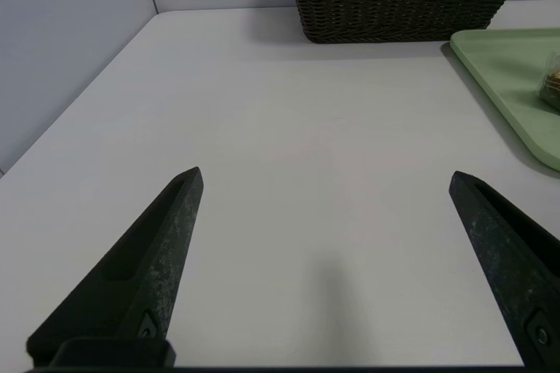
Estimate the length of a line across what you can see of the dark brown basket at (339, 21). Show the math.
True span ≈ 23.3 cm
Edge pixels: (301, 21), (489, 21)
Span in the image = 489 - 301 = 188 px
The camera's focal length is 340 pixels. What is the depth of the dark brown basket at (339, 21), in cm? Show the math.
Depth = focal length * true span / span in the image = 340 * 23.3 / 188 = 42.1 cm
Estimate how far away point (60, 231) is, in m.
0.227
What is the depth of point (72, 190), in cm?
25.6
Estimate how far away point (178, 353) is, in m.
0.167
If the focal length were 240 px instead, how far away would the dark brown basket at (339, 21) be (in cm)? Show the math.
Depth = focal length * true span / span in the image = 240 * 23.3 / 188 = 29.7 cm
